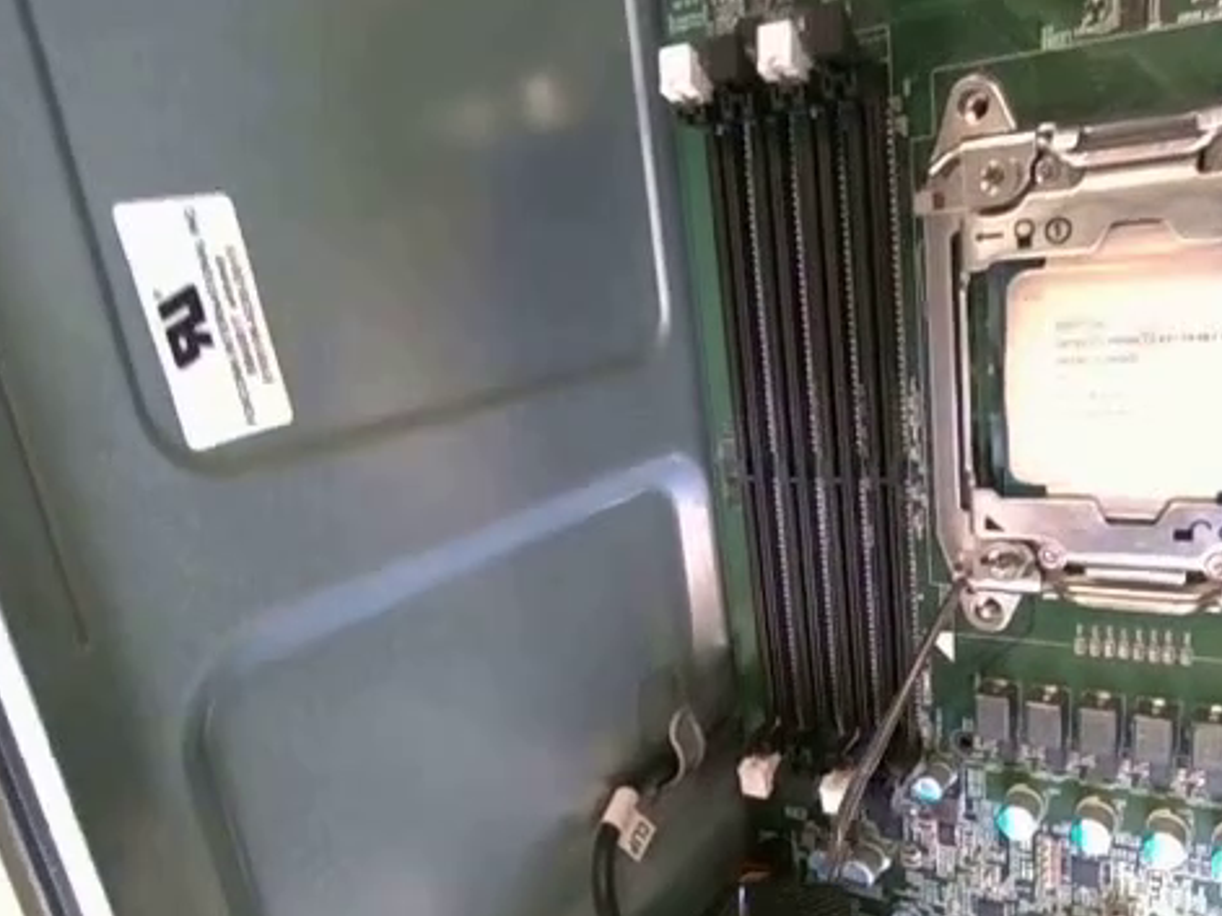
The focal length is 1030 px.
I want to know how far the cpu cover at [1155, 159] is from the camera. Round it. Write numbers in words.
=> sixteen centimetres
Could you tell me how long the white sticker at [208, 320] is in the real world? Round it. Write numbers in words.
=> three centimetres
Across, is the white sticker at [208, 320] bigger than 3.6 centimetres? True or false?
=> false
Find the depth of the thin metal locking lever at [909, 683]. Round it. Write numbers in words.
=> twenty-two centimetres
